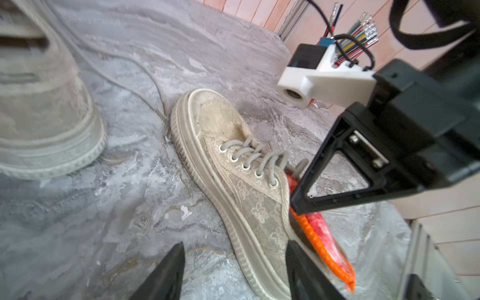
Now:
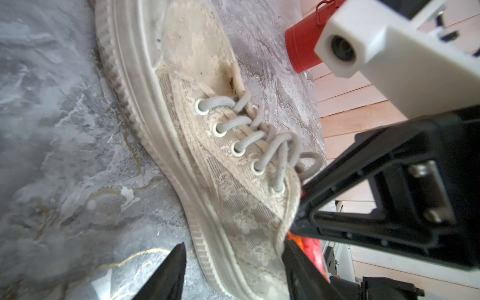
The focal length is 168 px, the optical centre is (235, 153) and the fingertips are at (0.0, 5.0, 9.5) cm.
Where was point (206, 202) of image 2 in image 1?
[233, 206]
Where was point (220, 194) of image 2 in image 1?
[240, 196]
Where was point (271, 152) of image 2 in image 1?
[264, 162]
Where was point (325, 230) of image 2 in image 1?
[317, 202]
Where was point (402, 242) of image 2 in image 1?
[368, 190]
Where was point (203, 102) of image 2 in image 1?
[222, 146]
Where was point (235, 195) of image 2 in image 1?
[249, 194]
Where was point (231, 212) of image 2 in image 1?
[249, 208]
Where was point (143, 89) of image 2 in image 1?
[192, 147]
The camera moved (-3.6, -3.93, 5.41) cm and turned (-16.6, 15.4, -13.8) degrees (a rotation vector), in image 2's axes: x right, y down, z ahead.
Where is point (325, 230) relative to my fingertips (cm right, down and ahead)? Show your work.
Match in image 1: (317, 202)
Lens distortion: small
With the camera's turn undone = (317, 202) rotated by (16.6, -15.4, 13.8) degrees = (258, 161)
Disparity in y = 161 − 230 = -69 px
Pixels from centre = 161 − 153 = 8 px
Depth = (focal length × move down − pixels from centre × move ahead) / disparity = (168 × (-3.93) − 8 × 5.41) / (-69) = (-660.24 − 43.28) / (-69) = -703.52 / (-69) = 10.2 cm
Right of the camera ≈ 5.5 cm
Down from the camera ≈ 4.4 cm
From the fingertips = (right, down, depth) − fingertips = (5.5, 4.4, 10.2) − (0.0, 5.0, 9.5) = (5.5, -0.6, 0.7) cm
Between the fingers? no
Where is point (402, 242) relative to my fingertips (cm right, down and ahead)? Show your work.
Match in image 1: (368, 190)
Lens distortion: small
With the camera's turn undone = (368, 190) rotated by (16.6, -15.4, 13.8) degrees = (298, 160)
Disparity in x = 298 − 402 = -104 px
Pixels from centre = 298 − 235 = 63 px
Depth = (focal length × move right − pixels from centre × move ahead) / disparity = (168 × (-3.6) − 63 × 5.41) / (-104) = (-604.8 − 340.83) / (-104) = -945.63 / (-104) = 9.1 cm
Right of the camera ≈ 9.1 cm
Down from the camera ≈ 4.5 cm
From the fingertips = (right, down, depth) − fingertips = (9.1, 4.5, 9.1) − (0.0, 5.0, 9.5) = (9.1, -0.5, -0.4) cm
Between the fingers? no
